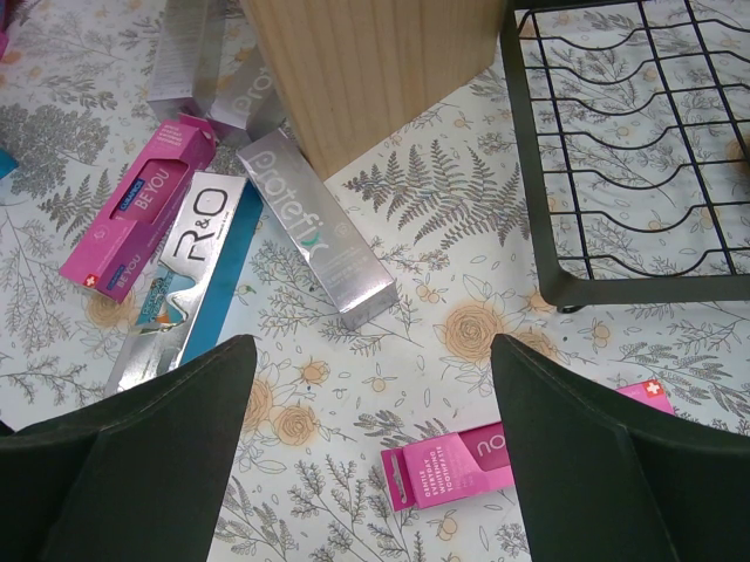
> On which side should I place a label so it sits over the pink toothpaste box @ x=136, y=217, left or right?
Left.
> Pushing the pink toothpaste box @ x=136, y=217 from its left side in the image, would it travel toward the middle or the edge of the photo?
The middle.
